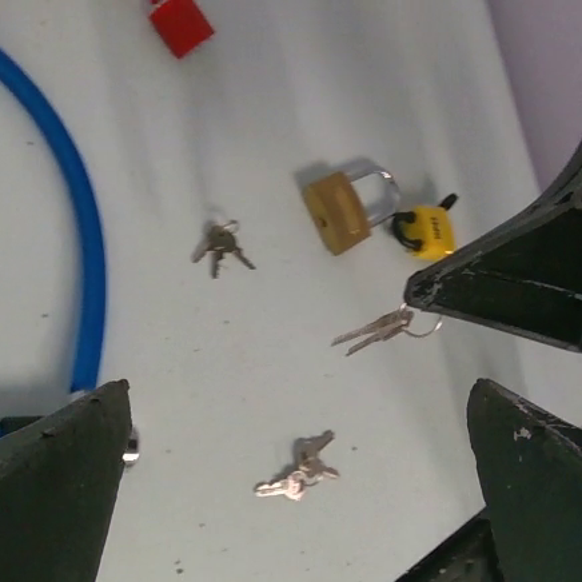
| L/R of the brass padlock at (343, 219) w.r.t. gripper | Right. |
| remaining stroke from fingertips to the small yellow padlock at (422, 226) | 30.1 cm. |
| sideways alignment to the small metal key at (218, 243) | 5.2 cm to the left. |
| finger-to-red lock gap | 30.1 cm. |
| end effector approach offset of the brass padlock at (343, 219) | 25.6 cm. |
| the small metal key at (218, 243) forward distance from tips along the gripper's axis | 18.9 cm. |
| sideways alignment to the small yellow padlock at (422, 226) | 10.5 cm to the right. |
